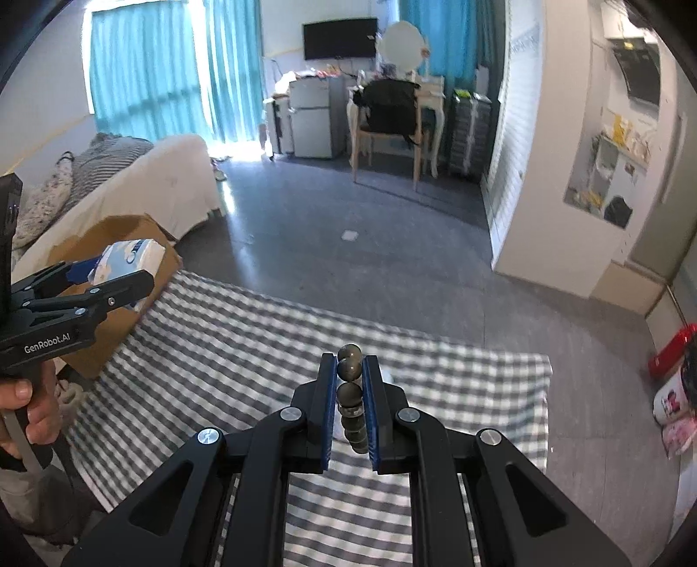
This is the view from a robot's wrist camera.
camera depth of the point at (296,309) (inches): 13.2
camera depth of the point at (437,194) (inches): 67.5
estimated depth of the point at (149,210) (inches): 40.7
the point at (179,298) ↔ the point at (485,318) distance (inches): 39.6
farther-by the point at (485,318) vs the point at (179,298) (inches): 23.6
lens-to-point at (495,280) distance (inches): 43.7
